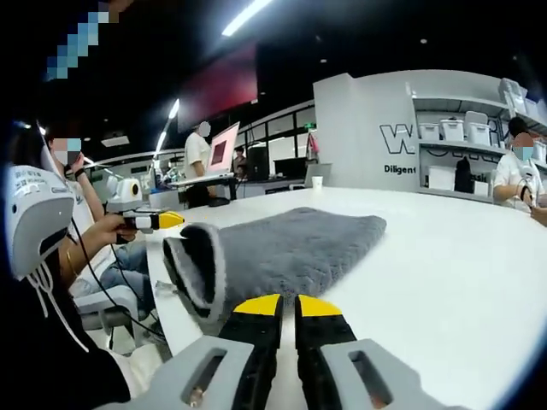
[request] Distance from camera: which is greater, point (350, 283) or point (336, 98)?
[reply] point (336, 98)
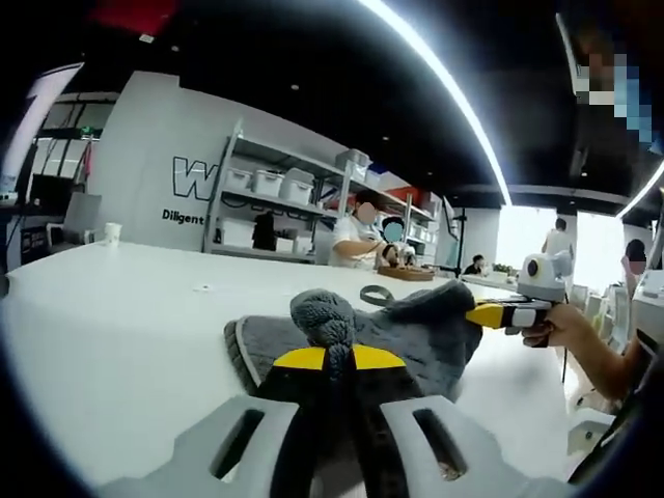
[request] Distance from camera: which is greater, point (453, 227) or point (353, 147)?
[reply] point (353, 147)
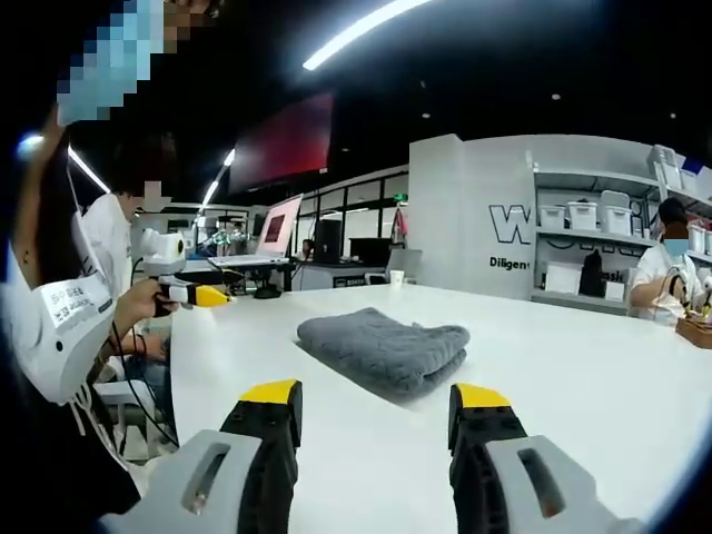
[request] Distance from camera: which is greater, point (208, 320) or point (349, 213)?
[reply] point (349, 213)
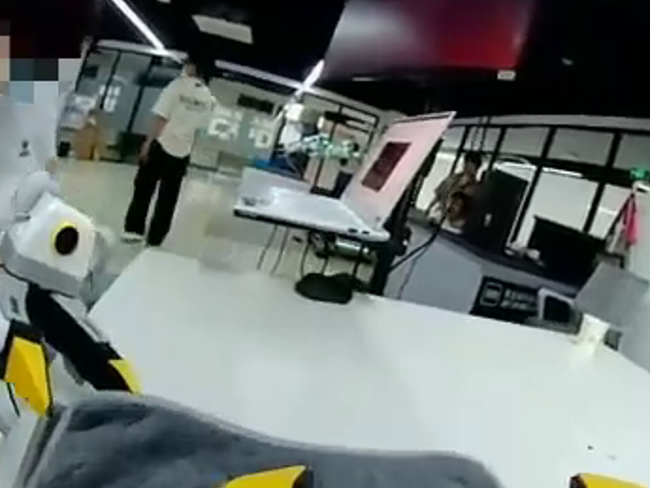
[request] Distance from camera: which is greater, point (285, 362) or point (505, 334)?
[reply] point (505, 334)
